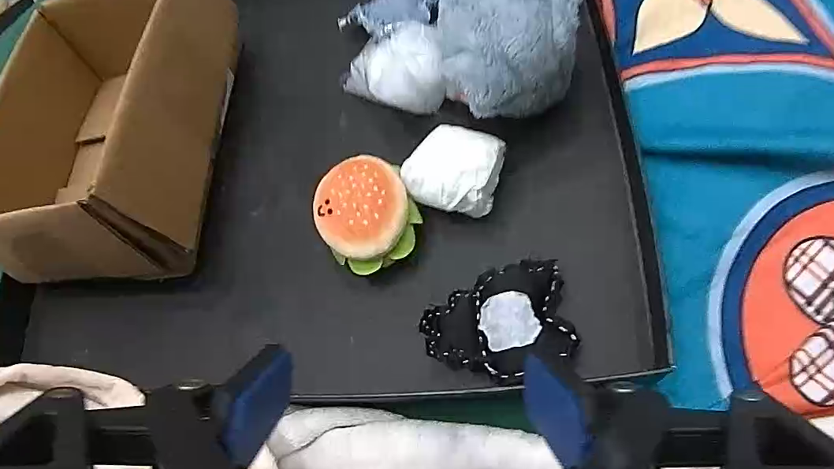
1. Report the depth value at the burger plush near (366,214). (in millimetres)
Looks like 277 millimeters.
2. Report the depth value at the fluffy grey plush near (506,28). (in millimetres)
Looks like 255 millimeters.
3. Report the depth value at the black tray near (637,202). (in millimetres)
Looks like 264 millimeters.
